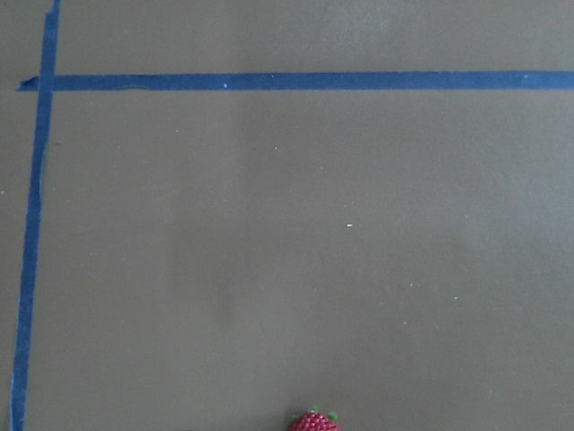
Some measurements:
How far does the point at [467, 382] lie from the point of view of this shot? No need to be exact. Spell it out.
Two hundred sixteen millimetres
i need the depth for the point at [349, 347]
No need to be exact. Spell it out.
Two hundred twenty-four millimetres
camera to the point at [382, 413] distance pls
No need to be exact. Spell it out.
Two hundred twenty millimetres
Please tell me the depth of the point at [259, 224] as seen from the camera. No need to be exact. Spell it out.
Two hundred thirty-four millimetres
